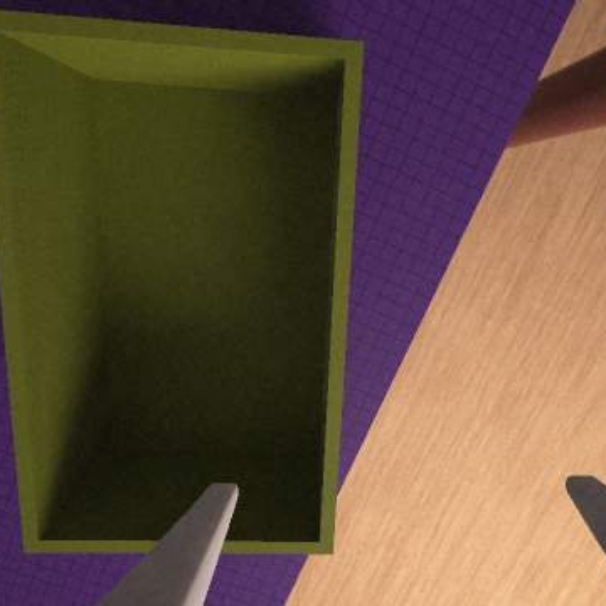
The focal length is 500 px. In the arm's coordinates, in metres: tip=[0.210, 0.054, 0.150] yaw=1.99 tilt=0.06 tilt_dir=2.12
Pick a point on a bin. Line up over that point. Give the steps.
Bin: at (170, 273)
Where the gripper would land: (350, 301)
Offset right in the picture: about -0.109 m
Offset up in the picture: about 0.021 m
Picture right, in the arm's axes = (cos(yaw), sin(yaw)) = (cos(1.99), sin(1.99)) = (-0.407, 0.913)
Picture up, in the arm's axes = (-sin(yaw), cos(yaw)) = (-0.913, -0.407)
Move = offset right * picture right + offset up * picture up = -0.109 * (-0.407, 0.913) + 0.021 * (-0.913, -0.407) = (0.025, -0.108) m
Goal = tip + move = (0.210, 0.054) + (0.025, -0.108) = (0.235, -0.054) m
Length of the move = sqrt(0.025^2 + (-0.108)^2) = 0.111 m
Lined up to begin with (within 0.02 m)? 0.111 >= 0.02, so no
